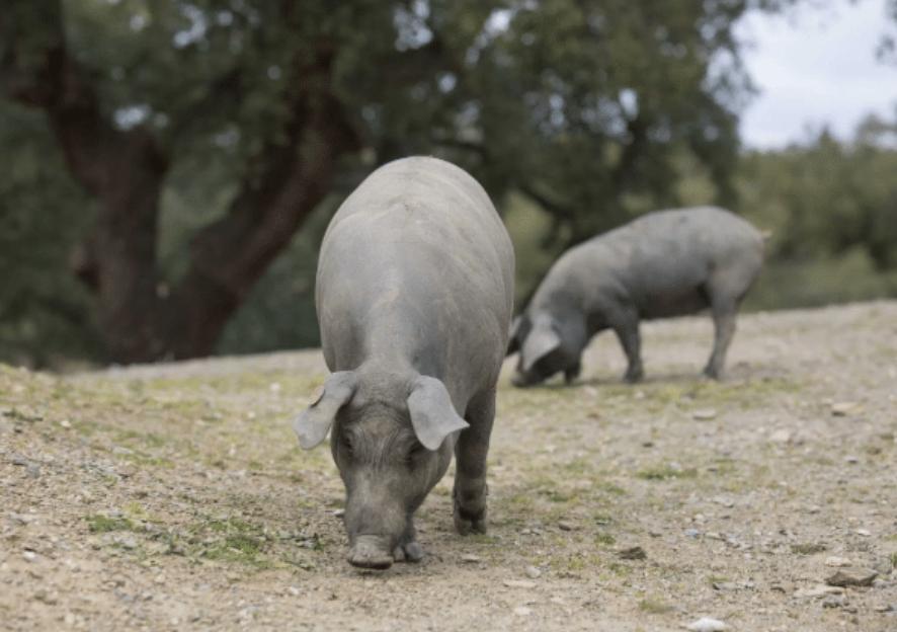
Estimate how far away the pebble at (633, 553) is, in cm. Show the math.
Edges: (617, 553), (646, 552)
Actual size ≈ 14.5 cm
Size in pixels = sqrt((646 - 617)^2 + (553 - 552)^2) = 29 px
Focal length ≈ 1280 px
Distance from the camera = focal length * actual size / size in pixels = 1280 * 14.5 / 29 = 640.0 cm
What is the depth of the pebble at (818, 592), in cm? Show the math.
Edges: (793, 596), (840, 586)
Actual size ≈ 21.2 cm
Size in pixels = sqrt((840 - 793)^2 + (596 - 586)^2) = 48 px
Distance from the camera = focal length * actual size / size in pixels = 1280 * 21.2 / 48 = 565.3 cm
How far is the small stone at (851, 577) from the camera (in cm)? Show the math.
Edges: (825, 579), (878, 576)
Actual size ≈ 24.1 cm
Size in pixels = sqrt((878 - 825)^2 + (579 - 576)^2) = 53 px
Distance from the camera = focal length * actual size / size in pixels = 1280 * 24.1 / 53 = 582.0 cm
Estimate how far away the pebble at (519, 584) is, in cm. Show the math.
Edges: (503, 583), (535, 585)
Actual size ≈ 14.3 cm
Size in pixels = sqrt((535 - 503)^2 + (585 - 583)^2) = 32 px
Distance from the camera = focal length * actual size / size in pixels = 1280 * 14.3 / 32 = 572.0 cm
